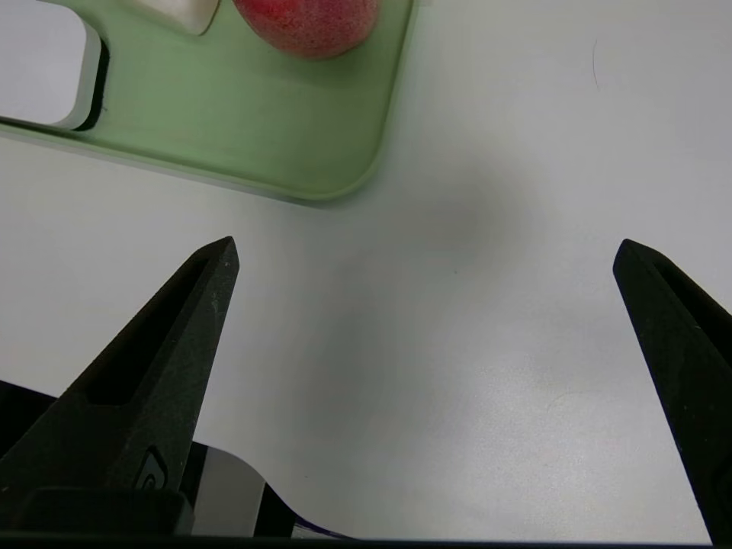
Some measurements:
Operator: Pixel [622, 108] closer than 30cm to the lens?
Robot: yes
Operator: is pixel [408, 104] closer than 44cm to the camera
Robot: yes
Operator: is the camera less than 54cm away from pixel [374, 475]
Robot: yes
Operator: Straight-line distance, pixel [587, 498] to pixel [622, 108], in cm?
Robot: 19.0cm
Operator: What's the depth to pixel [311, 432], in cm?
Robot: 26.1cm
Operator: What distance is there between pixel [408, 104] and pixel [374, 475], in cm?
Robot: 19.1cm
